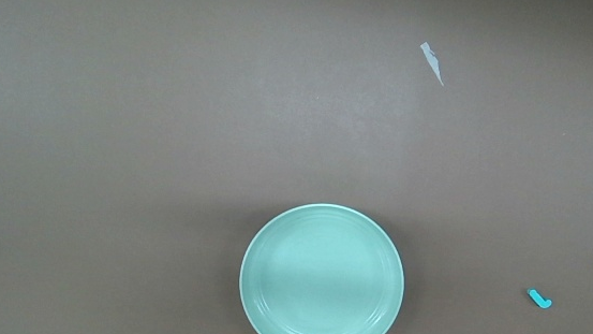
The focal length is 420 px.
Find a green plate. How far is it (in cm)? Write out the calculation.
Pixel: (321, 281)
Edge pixels: (239, 282), (403, 282)
Span in the image = 403 − 239 = 164 px
True span ≈ 19.8 cm
Distance from the camera = focal length × true span / span in the image = 420 × 19.8 / 164 = 50.7 cm
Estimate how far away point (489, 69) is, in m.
0.494
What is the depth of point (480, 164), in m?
0.509
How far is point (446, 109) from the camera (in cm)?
50.0
